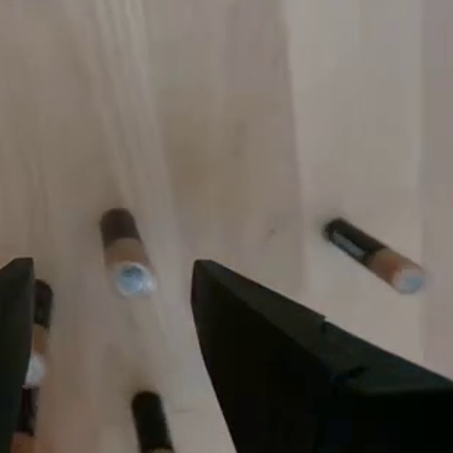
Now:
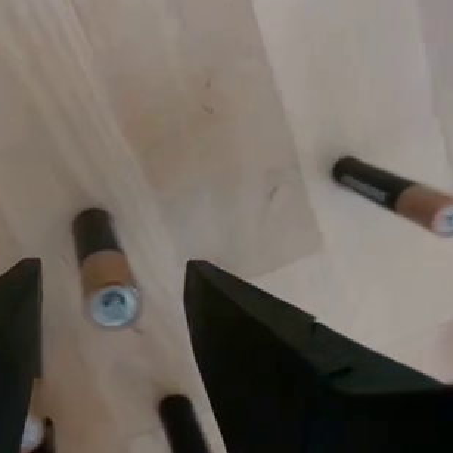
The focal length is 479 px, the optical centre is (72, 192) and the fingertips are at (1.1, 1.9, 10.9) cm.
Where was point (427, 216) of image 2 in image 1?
[390, 274]
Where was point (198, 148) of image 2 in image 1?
[220, 180]
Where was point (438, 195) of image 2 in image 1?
[402, 257]
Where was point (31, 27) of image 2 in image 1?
[112, 55]
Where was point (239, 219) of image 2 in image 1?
[241, 247]
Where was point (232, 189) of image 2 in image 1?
[241, 221]
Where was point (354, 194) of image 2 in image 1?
[338, 248]
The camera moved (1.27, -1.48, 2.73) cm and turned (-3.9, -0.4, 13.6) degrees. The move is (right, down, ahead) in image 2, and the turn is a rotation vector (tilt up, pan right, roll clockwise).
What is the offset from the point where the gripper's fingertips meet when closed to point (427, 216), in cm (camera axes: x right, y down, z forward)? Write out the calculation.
In image 1: (390, 274)
Lens distortion: small
Without the rotation = (390, 274) rotated by (3.9, 0.4, -13.6) degrees = (400, 164)
Parallax in y = 164 - 216 = -52 px
Pixels from centre = 164 - 192 = -28 px
Depth = (focal length * move down - pixels from centre * move ahead) / parallax = (479 * (-1.48) - (-28) * 2.73) / (-52) = (-708.92 - (-76.44)) / (-52) = -632.48 / (-52) = 12.2 cm
Right of the camera: about 9.2 cm
Down from the camera: about 0.6 cm
From the fingertips = (right, down, depth) - fingertips = (9.2, 0.6, 12.2) - (1.1, 1.9, 10.9) = (8.1, -1.3, 1.3) cm
If I closed now, would that point be between the fingertips? no
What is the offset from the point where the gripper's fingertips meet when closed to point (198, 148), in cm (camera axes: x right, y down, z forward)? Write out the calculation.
In image 1: (220, 180)
Lens distortion: small
Without the rotation = (220, 180) rotated by (3.9, 0.4, -13.6) degrees = (214, 112)
Parallax in y = 112 - 148 = -36 px
Pixels from centre = 112 - 192 = -80 px
Depth = (focal length * move down - pixels from centre * move ahead) / parallax = (479 * (-1.48) - (-80) * 2.73) / (-36) = (-708.92 - (-218.4)) / (-36) = -490.52 / (-36) = 13.6 cm
Right of the camera = (x - centre x) * depth / focal length = (198 - 72) * 13.6 / 479 = 3.6 cm
Down from the camera = (y - centre y) * depth / focal length = (148 - 192) * 13.6 / 479 = -1.2 cm
From the fingertips = (right, down, depth) - fingertips = (3.6, -1.2, 13.6) - (1.1, 1.9, 10.9) = (2.5, -3.1, 2.7) cm
If I closed now, would that point be between the fingertips? no
